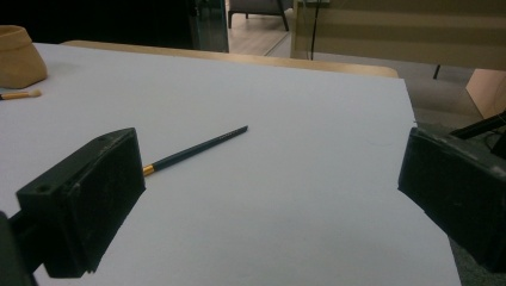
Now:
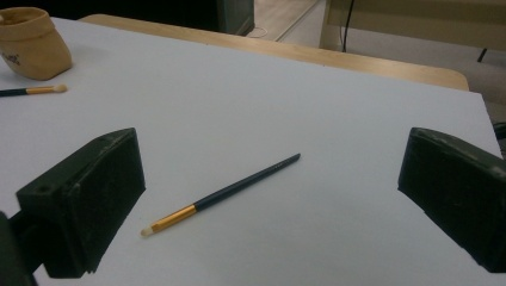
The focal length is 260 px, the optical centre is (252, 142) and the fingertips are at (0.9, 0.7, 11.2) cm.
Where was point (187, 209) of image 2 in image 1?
[147, 168]
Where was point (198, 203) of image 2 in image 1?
[157, 163]
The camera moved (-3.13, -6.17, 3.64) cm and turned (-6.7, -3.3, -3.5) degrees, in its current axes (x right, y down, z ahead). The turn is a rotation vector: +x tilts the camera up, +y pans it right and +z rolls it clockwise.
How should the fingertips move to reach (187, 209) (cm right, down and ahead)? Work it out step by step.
In image 1: (147, 168)
Lens distortion: small
Without the rotation = (147, 168) rotated by (6.7, 3.3, 3.5) degrees = (164, 131)
Parallax in y = 131 - 209 = -78 px
Pixels from centre = 131 - 142 = -11 px
Depth = (focal length * move down - pixels from centre * move ahead) / parallax = (260 * (-6.17) - (-11) * 3.64) / (-78) = (-1604.2 - (-40.04)) / (-78) = -1564.16 / (-78) = 20.1 cm
Right of the camera = (x - centre x) * depth / focal length = (187 - 252) * 20.1 / 260 = -5.0 cm
Down from the camera = (y - centre y) * depth / focal length = (209 - 142) * 20.1 / 260 = 5.2 cm
From the fingertips = (right, down, depth) - fingertips = (-5.0, 5.2, 20.1) - (0.9, 0.7, 11.2) = (-5.9, 4.5, 8.9) cm
Between the fingers? no
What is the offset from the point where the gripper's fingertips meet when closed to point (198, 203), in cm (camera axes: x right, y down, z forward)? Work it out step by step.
In image 1: (157, 163)
Lens distortion: small
Without the rotation = (157, 163) rotated by (6.7, 3.3, 3.5) degrees = (174, 127)
Parallax in y = 127 - 203 = -76 px
Pixels from centre = 127 - 142 = -15 px
Depth = (focal length * move down - pixels from centre * move ahead) / parallax = (260 * (-6.17) - (-15) * 3.64) / (-76) = (-1604.2 - (-54.6)) / (-76) = -1549.6 / (-76) = 20.4 cm
Right of the camera = (x - centre x) * depth / focal length = (198 - 252) * 20.4 / 260 = -4.2 cm
Down from the camera = (y - centre y) * depth / focal length = (203 - 142) * 20.4 / 260 = 4.8 cm
From the fingertips = (right, down, depth) - fingertips = (-4.2, 4.8, 20.4) - (0.9, 0.7, 11.2) = (-5.1, 4.1, 9.2) cm
Between the fingers? no
